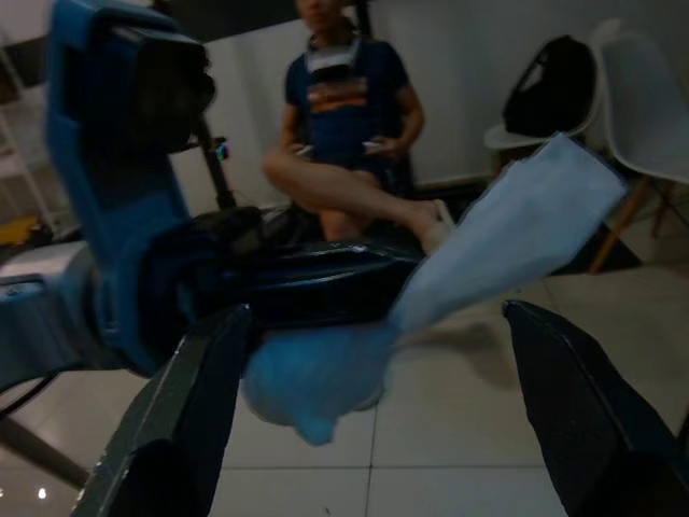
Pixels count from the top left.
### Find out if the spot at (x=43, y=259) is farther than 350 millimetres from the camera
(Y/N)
N

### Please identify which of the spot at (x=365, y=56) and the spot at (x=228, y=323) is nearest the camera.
the spot at (x=228, y=323)

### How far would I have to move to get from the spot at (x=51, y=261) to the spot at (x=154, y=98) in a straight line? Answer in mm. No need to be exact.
81 millimetres

